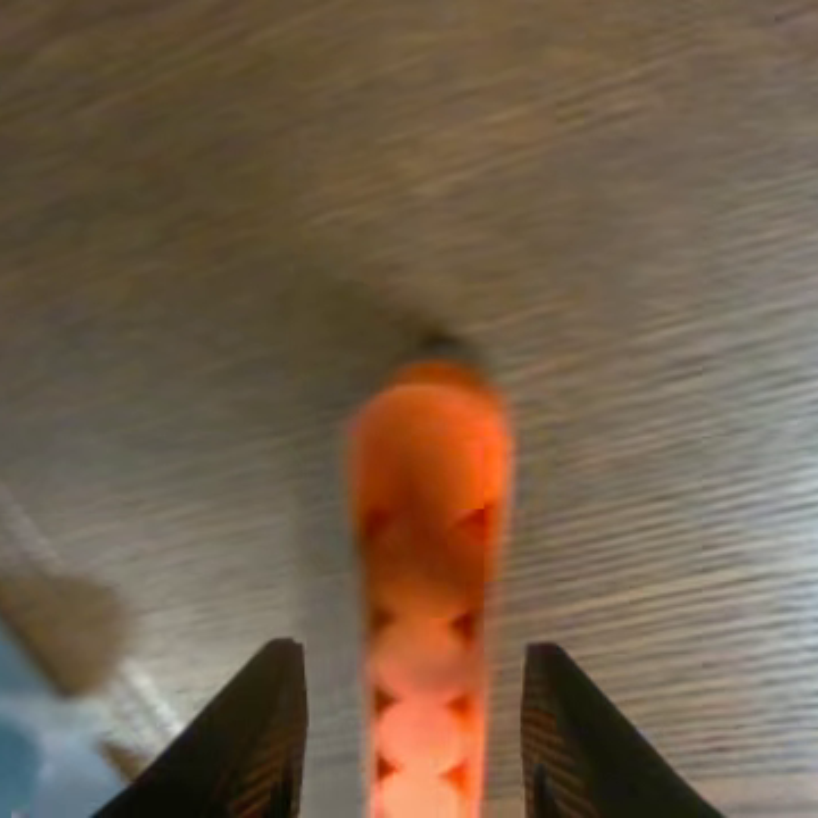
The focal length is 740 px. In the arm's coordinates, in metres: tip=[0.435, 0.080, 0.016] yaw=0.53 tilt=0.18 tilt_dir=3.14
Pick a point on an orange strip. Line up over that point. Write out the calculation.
Orange strip: pixel (432, 571)
Going straight down, the gripper lands at: (406, 661)
Gap right in the image ≈ 0.003 m
Gap up in the image ≈ 0.015 m
Image right, in the arm's axes = (cos(yaw), sin(yaw)) = (cos(0.53), sin(0.53)) = (0.863, 0.506)
Image up, in the arm's axes = (-sin(yaw), cos(yaw)) = (-0.506, 0.863)
Move = gap right × image right + gap up × image up = 0.003 × (0.863, 0.506) + 0.015 × (-0.506, 0.863) = (-0.005, 0.014) m
Goal = tip + move = (0.435, 0.080) + (-0.005, 0.014) = (0.430, 0.094) m
Length of the move = √((-0.005)² + 0.014²) = 0.015 m
Lined up before the move (within 0.02 m)? 0.015 < 0.02, so yes
